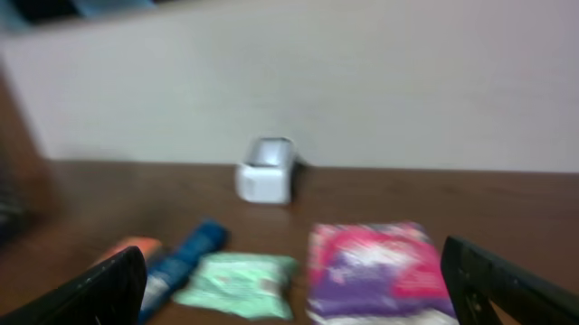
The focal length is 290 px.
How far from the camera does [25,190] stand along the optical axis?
73.0cm

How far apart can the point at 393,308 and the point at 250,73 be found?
52.1 centimetres

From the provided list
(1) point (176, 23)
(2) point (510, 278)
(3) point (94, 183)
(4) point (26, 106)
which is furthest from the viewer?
(4) point (26, 106)

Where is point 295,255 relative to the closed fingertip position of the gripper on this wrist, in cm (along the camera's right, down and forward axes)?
(1.2, 9.5, 30.6)

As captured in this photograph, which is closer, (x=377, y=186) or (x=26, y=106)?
(x=377, y=186)

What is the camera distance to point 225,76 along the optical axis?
64.8cm

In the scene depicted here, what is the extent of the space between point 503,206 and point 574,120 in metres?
0.215

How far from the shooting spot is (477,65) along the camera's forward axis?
50.9 centimetres

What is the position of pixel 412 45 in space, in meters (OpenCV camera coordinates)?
(0.227, -0.209, 0.525)

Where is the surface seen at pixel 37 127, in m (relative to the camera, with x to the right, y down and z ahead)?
(-0.760, -0.102, 0.885)

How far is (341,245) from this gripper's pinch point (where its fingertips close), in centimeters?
24.3

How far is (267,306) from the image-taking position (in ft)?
1.007

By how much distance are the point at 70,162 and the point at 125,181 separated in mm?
322

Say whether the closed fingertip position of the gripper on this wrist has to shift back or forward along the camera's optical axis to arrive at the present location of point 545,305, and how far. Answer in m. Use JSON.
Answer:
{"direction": "back", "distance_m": 0.037}

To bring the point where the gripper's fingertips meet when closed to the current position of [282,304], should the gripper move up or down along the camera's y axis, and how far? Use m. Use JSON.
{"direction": "down", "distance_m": 0.116}

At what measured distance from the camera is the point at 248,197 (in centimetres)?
53.9

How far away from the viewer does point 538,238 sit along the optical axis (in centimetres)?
38.0

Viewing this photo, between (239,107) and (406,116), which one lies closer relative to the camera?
(406,116)

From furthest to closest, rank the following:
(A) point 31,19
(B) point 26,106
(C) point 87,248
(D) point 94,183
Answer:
(B) point 26,106 > (A) point 31,19 > (D) point 94,183 > (C) point 87,248

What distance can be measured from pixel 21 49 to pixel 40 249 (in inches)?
24.82

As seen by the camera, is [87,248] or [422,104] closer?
[87,248]

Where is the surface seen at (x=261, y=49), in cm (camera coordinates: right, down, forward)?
(-5.3, -23.1, 60.4)

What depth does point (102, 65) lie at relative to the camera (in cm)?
73.1

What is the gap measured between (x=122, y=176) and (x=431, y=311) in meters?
0.735

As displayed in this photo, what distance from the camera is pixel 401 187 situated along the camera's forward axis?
542 mm

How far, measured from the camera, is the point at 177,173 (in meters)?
0.719

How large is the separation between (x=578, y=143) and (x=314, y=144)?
471 millimetres
